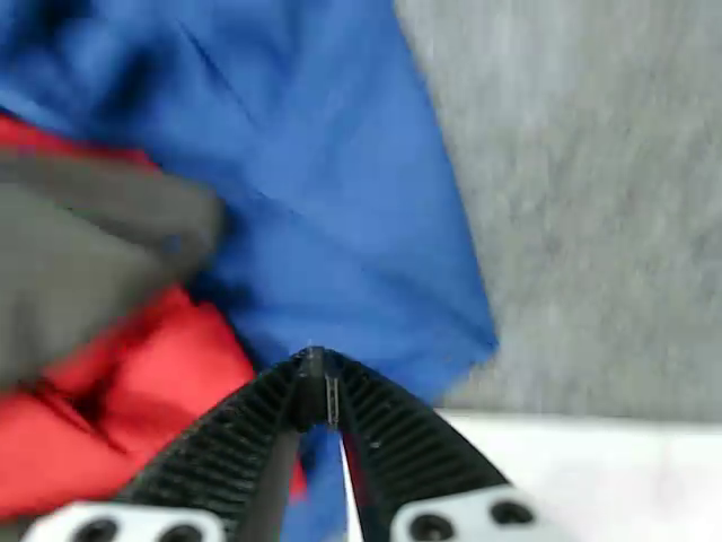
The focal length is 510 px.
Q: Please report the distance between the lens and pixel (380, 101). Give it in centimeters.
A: 15.1 centimeters
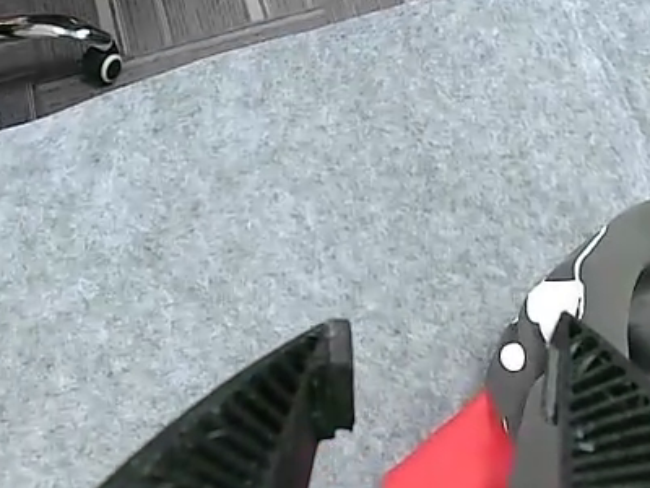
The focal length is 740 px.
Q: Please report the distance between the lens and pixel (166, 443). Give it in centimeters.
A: 9.9 centimeters
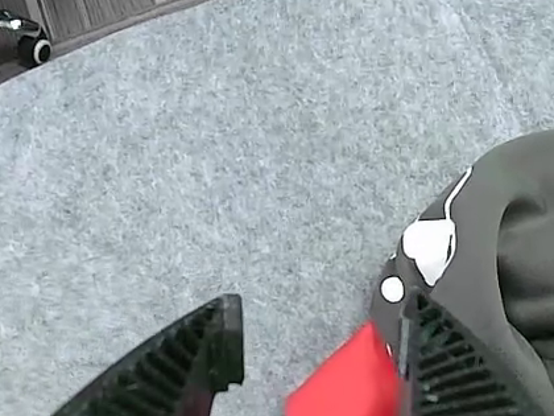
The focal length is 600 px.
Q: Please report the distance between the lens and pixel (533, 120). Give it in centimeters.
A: 30.6 centimeters
